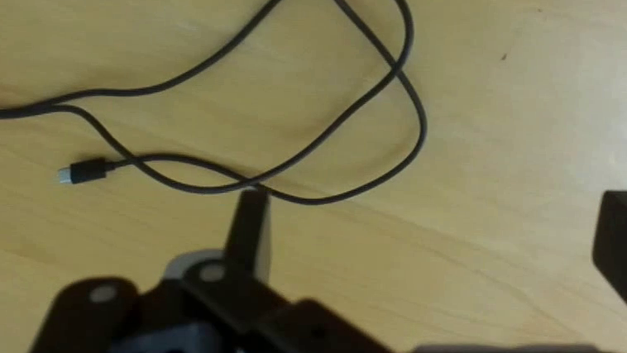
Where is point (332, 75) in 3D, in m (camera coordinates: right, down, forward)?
(0.009, -0.046, 0.274)

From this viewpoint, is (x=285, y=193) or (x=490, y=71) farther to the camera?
(x=285, y=193)

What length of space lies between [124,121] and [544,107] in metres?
0.20

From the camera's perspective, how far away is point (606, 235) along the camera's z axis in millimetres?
154

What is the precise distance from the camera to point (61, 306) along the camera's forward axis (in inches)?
4.13

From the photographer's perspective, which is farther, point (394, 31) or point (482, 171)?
point (482, 171)

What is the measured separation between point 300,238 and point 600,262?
0.19 metres

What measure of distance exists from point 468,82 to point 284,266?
0.477ft

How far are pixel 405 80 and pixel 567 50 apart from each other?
69 mm

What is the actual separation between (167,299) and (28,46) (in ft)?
0.70

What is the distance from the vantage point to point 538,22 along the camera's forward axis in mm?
251

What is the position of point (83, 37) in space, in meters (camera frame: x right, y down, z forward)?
(-0.105, -0.064, 0.276)

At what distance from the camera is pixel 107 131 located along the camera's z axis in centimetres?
30.1

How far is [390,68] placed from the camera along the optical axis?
26.3cm

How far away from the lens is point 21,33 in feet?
0.91

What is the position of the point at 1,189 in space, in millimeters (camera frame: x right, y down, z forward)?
(-170, 7, 331)

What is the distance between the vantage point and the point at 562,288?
1.083 ft

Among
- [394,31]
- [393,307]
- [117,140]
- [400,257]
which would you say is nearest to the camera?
[394,31]

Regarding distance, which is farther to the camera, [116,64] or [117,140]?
[117,140]

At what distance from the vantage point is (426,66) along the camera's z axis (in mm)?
267

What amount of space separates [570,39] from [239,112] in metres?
0.15

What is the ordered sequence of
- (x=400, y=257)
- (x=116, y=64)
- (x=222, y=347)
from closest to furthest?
(x=222, y=347) < (x=116, y=64) < (x=400, y=257)

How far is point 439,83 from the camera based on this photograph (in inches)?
10.66
